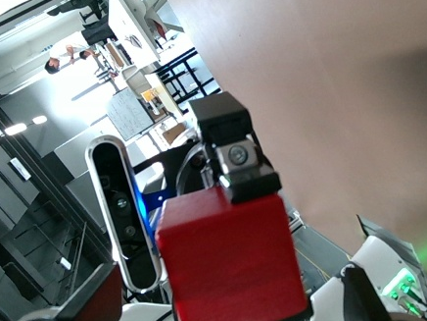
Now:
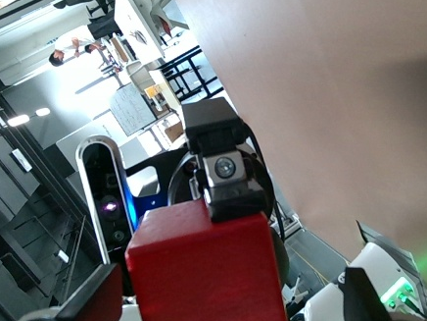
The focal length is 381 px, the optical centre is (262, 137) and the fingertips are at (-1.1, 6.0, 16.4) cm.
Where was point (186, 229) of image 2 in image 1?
[208, 211]
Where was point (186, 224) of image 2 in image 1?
[207, 207]
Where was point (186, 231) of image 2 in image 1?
[209, 212]
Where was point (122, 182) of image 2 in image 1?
[131, 179]
